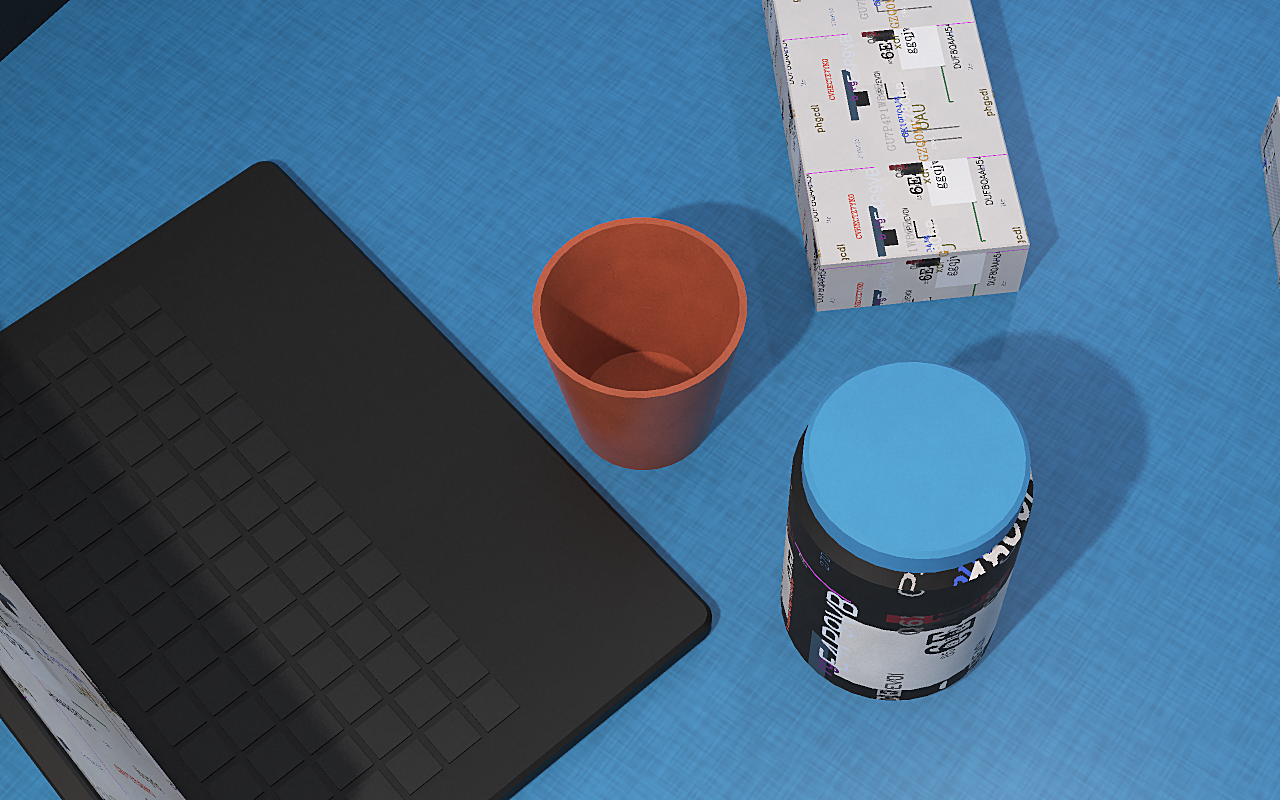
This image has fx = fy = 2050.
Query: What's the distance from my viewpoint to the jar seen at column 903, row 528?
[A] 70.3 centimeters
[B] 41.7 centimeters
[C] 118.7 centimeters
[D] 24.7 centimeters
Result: A
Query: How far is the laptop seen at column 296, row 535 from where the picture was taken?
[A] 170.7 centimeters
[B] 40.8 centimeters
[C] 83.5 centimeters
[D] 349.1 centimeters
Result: C
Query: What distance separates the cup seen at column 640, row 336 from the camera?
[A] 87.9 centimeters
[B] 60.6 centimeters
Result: A
